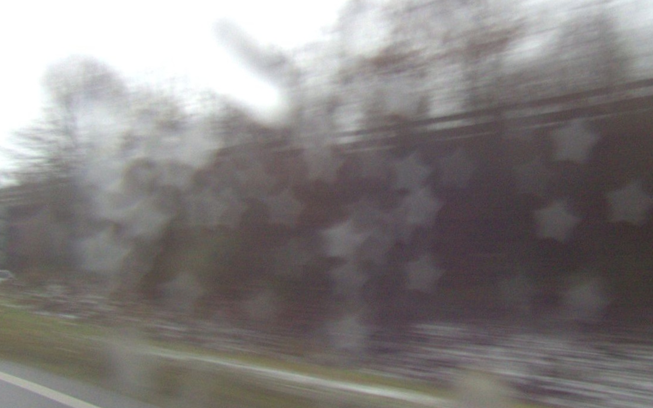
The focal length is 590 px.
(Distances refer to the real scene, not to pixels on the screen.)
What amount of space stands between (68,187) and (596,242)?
67.0 feet

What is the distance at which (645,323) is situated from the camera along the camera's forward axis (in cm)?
841

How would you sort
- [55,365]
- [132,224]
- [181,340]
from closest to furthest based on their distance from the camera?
[55,365]
[181,340]
[132,224]

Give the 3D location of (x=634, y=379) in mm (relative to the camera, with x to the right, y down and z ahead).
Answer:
(4135, 2270, 7416)

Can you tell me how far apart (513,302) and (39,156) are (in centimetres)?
2050

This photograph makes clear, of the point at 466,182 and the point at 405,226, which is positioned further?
the point at 405,226

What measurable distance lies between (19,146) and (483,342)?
63.5 feet

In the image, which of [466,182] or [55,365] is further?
[466,182]

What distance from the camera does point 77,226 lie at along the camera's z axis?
77.2ft

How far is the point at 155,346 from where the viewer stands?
14387mm

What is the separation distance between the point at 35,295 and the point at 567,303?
19.4 m

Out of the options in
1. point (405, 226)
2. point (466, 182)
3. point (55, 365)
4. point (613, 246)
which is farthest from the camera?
point (405, 226)

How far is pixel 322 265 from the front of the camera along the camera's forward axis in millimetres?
13070

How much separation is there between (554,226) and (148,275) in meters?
13.8

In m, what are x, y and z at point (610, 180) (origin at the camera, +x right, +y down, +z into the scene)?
(4.95, -0.41, 9.94)

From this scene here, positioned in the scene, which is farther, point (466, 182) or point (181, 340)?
point (181, 340)

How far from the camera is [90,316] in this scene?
1839 centimetres

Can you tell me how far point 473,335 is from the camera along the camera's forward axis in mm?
9906

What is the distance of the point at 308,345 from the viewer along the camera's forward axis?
469 inches

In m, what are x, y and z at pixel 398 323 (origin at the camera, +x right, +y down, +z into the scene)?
(1.43, 2.28, 11.35)

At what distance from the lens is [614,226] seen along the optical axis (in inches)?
374

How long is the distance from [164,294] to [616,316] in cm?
1296

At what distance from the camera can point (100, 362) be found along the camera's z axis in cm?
1025
